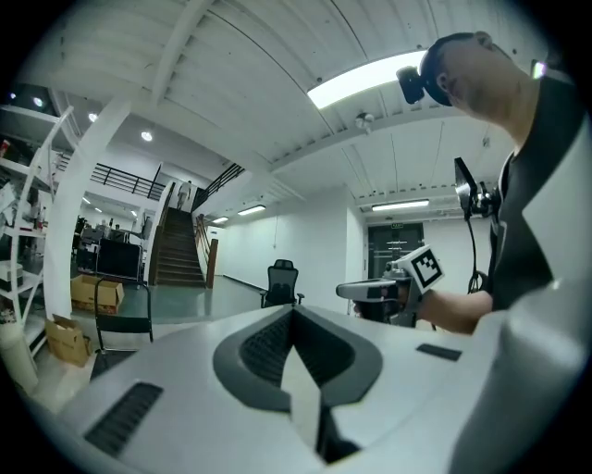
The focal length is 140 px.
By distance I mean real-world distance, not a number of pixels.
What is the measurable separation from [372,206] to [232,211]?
180.15 inches

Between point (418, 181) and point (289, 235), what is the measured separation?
3118 millimetres

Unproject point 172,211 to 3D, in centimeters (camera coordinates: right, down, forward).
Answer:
(-552.3, -122.0, 518.6)

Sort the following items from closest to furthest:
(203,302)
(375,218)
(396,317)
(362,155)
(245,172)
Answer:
(396,317) < (362,155) < (203,302) < (245,172) < (375,218)

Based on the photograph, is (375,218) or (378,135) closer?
(378,135)

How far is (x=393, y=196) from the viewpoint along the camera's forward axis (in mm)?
2754

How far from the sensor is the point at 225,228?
566.9 centimetres

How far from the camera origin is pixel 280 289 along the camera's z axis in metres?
2.211

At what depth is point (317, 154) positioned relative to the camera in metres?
1.791

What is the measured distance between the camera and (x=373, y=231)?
459.5 cm

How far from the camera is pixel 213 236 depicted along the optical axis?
5.177 metres

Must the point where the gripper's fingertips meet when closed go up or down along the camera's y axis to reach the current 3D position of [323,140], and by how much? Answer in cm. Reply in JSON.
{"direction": "up", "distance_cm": 140.5}

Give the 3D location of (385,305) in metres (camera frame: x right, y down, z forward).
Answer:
(0.171, 0.125, 0.219)

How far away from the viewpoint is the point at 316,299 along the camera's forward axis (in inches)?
104.58

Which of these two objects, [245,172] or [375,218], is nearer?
[245,172]

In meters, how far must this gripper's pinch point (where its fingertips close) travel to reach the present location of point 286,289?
2.259

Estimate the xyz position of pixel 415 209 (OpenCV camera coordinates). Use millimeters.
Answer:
(3497, -816, 3222)

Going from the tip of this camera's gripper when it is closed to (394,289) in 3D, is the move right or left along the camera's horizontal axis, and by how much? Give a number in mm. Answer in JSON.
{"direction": "right", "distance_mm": 169}

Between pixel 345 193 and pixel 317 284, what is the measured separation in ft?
6.385

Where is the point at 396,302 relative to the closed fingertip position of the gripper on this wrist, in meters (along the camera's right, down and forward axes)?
(0.178, 0.062, 0.097)

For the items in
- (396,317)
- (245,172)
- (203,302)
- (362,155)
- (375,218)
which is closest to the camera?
(396,317)

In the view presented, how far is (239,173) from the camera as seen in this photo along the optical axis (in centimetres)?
352.2

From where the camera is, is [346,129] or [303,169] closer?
[346,129]

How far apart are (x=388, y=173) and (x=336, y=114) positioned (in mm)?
1538

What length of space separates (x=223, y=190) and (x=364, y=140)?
363.4 cm

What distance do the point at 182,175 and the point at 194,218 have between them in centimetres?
322.6

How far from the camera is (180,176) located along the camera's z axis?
20.503 feet
